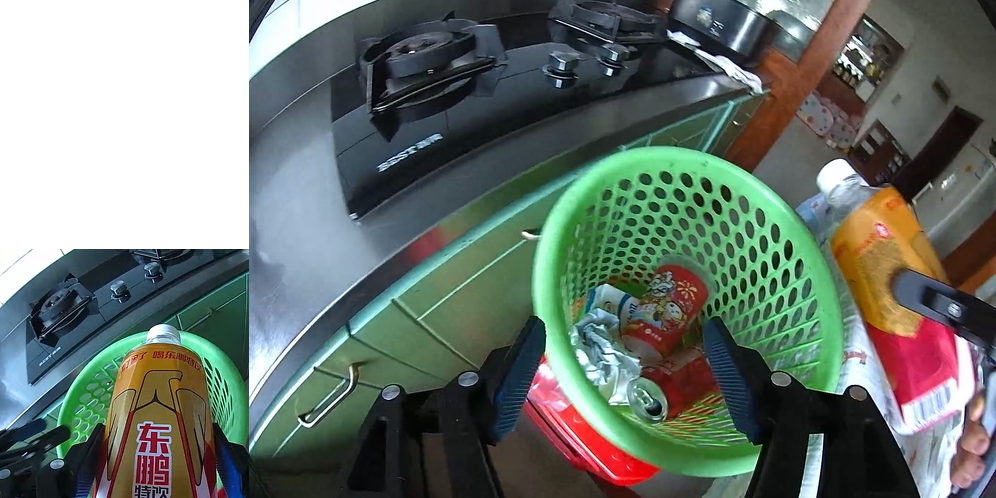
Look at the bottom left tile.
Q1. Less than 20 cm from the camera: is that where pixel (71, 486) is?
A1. yes

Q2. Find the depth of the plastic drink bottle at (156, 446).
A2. Roughly 8.1 cm.

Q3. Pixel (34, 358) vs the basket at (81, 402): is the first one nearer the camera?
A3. no

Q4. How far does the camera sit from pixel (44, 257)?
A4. It's 62.9 cm away.

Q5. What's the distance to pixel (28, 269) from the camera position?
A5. The depth is 63.1 cm.

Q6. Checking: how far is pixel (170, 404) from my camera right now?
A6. Maybe 9.3 cm.

